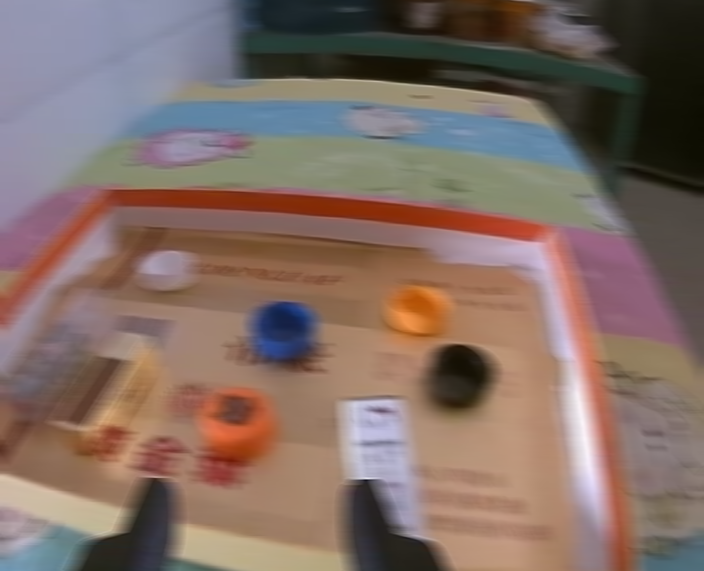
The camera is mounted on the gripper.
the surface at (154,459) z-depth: 207 mm
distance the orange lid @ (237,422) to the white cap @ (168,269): 125 mm
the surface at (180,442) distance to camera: 215 mm
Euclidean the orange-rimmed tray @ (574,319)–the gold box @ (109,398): 228 mm
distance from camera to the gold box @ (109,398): 210 mm
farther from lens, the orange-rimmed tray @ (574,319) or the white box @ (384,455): the orange-rimmed tray
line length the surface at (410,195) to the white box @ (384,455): 257 mm
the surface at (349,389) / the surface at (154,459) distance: 93 mm
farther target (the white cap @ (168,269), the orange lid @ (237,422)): the white cap
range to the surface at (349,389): 243 mm
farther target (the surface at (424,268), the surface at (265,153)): the surface at (265,153)
